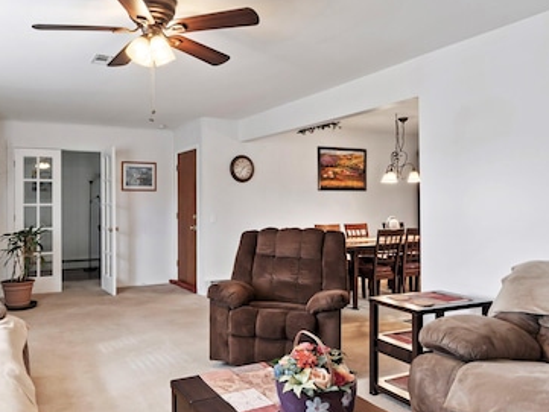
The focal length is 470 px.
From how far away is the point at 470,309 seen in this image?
323 centimetres

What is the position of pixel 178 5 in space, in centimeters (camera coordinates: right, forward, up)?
(-55, 266, 115)

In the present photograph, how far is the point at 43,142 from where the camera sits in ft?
19.9

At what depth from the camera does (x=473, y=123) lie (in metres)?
3.41

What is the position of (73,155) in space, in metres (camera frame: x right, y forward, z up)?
(-3.80, 8.46, 0.95)

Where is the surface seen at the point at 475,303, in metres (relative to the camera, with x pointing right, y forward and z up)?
(1.21, 3.02, -0.60)

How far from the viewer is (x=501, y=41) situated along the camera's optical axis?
3263mm

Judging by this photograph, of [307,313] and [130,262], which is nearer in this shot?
[307,313]

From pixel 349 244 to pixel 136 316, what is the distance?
2655mm

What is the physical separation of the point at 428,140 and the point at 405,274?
2186 millimetres

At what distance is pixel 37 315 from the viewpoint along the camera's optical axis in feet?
15.8

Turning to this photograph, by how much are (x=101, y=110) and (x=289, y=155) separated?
2.66m

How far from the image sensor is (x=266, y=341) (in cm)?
324

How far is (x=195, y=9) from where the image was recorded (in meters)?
2.74

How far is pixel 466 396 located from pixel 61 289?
5627 millimetres

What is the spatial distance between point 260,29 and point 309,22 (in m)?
0.32

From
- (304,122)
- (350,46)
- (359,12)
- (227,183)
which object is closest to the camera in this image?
(359,12)

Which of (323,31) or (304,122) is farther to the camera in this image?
(304,122)

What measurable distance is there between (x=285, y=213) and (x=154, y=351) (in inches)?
134

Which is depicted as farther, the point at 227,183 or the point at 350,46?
the point at 227,183

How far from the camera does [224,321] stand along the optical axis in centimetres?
336

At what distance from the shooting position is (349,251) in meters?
5.49

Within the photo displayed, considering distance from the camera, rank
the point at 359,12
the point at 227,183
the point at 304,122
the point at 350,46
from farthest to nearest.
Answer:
the point at 227,183
the point at 304,122
the point at 350,46
the point at 359,12
